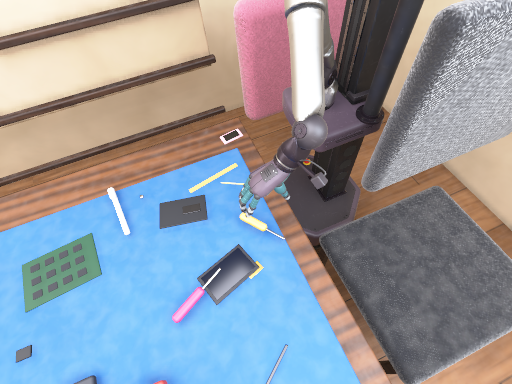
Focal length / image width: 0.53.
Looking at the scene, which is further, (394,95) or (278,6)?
(394,95)

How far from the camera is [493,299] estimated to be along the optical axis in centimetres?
93.7

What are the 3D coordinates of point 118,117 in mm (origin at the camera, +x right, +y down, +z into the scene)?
(-959, -520, 1939)

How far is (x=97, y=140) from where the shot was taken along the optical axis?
2.013 meters

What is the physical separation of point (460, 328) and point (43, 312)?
1273mm

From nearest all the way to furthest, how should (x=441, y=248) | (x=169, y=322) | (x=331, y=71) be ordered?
(x=169, y=322) < (x=331, y=71) < (x=441, y=248)

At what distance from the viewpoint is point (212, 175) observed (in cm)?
101.9

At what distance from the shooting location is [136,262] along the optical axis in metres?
0.856

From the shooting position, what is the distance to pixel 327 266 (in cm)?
154.1

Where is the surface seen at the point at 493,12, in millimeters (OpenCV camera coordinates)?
(367, -278, 430)

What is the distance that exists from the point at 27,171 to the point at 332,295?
152.3cm

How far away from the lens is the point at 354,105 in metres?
0.941

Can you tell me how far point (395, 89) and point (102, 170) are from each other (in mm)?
1970

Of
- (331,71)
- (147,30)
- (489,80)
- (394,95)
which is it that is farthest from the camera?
(394,95)

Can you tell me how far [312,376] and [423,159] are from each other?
632 mm

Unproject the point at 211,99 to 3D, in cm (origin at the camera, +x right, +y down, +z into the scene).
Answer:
(-34.1, -70.8, 212.7)

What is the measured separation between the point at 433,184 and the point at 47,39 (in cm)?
211.4

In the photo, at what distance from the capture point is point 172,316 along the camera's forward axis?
74.8cm

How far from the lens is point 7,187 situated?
198.5cm

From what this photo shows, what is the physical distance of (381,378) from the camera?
668mm

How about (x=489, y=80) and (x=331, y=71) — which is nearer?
(x=489, y=80)

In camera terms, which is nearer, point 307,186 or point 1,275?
point 1,275

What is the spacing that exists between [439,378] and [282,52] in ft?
5.304
